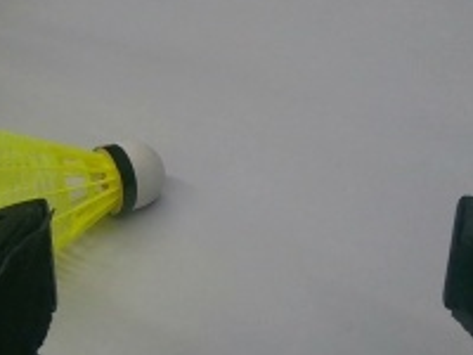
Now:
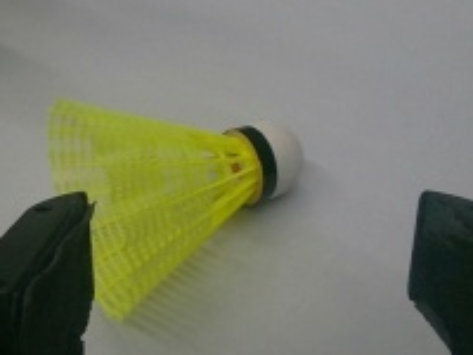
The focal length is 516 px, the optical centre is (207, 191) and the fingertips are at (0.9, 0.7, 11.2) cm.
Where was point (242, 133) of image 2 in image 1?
[106, 150]
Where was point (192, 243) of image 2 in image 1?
[62, 249]
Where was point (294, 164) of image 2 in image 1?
[154, 177]
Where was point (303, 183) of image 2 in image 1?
[166, 195]
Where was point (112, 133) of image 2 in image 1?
out of view
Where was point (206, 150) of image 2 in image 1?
[76, 166]
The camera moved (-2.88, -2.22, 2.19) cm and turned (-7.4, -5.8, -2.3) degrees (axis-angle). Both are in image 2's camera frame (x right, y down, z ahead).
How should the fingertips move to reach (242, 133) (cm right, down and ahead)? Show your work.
Same point in image 1: (106, 150)
Lens distortion: small
With the camera's turn undone = (106, 150) rotated by (7.4, 5.8, 2.3) degrees = (161, 80)
Parallax in x = 161 - 242 = -81 px
Pixels from centre = 161 - 207 = -46 px
Depth = (focal length * move right - pixels from centre * move ahead) / parallax = (516 * (-2.88) - (-46) * 2.19) / (-81) = (-1486.08 - (-100.74)) / (-81) = -1385.34 / (-81) = 17.1 cm
Right of the camera = (x - centre x) * depth / focal length = (242 - 207) * 17.1 / 516 = 1.2 cm
Down from the camera = (y - centre y) * depth / focal length = (133 - 191) * 17.1 / 516 = -1.9 cm
Offset = (right, down, depth) - fingertips = (1.2, -1.9, 17.1) - (0.9, 0.7, 11.2) = (0.3, -2.6, 5.9) cm
Is that point where the fingertips would close? no
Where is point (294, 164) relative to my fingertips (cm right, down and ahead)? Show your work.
Same point in image 1: (154, 177)
Lens distortion: small
With the camera's turn undone = (154, 177) rotated by (7.4, 5.8, 2.3) degrees = (208, 109)
Parallax in x = 208 - 294 = -86 px
Pixels from centre = 208 - 207 = 1 px
Depth = (focal length * move right - pixels from centre * move ahead) / parallax = (516 * (-2.88) - 1 * 2.19) / (-86) = (-1486.08 - 2.19) / (-86) = -1488.27 / (-86) = 17.3 cm
Right of the camera = (x - centre x) * depth / focal length = (294 - 207) * 17.3 / 516 = 2.9 cm
Down from the camera = (y - centre y) * depth / focal length = (164 - 191) * 17.3 / 516 = -0.9 cm
Offset = (right, down, depth) - fingertips = (2.9, -0.9, 17.3) - (0.9, 0.7, 11.2) = (2.0, -1.6, 6.1) cm
Is that point where the fingertips would close? no
